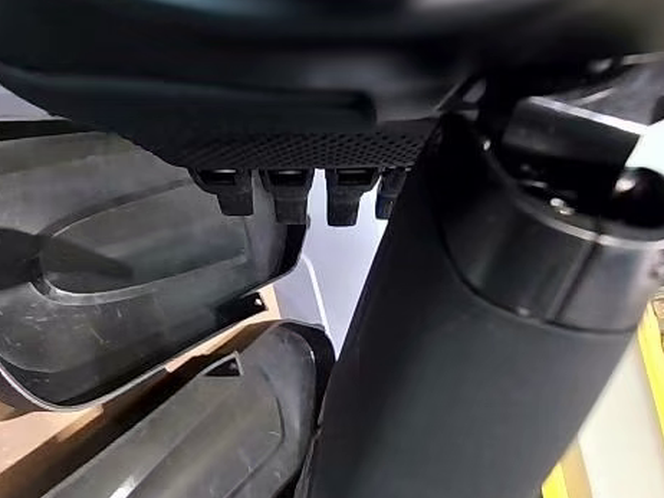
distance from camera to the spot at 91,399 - 220 mm
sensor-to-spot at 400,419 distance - 65 mm
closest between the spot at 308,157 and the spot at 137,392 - the spot at 308,157
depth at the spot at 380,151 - 86 mm
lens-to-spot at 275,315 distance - 369 mm
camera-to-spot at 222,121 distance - 64 mm
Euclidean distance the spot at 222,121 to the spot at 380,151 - 34 mm
